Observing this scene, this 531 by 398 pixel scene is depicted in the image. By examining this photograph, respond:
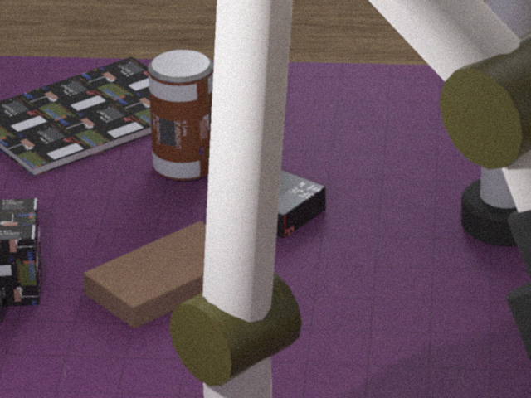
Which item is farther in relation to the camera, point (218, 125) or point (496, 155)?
point (218, 125)

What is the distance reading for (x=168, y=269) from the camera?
219.2 cm

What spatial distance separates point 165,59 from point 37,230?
25.1 centimetres

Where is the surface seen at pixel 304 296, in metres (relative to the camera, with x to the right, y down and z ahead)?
(0.037, 0.092, 2.192)

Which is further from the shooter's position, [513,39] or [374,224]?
[374,224]

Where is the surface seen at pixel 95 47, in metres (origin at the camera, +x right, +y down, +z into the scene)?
(-0.309, -0.276, 4.239)

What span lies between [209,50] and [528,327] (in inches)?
108.21

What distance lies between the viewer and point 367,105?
250.8 centimetres

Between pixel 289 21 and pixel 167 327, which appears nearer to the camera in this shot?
pixel 289 21

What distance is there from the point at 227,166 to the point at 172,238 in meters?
0.53

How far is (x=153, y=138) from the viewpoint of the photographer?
236.6 cm

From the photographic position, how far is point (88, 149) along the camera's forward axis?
2423mm

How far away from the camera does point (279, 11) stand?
1645 millimetres

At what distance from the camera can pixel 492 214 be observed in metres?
2.25

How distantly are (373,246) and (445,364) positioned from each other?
20.8cm

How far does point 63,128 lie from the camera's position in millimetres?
2457

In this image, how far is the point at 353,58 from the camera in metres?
4.18
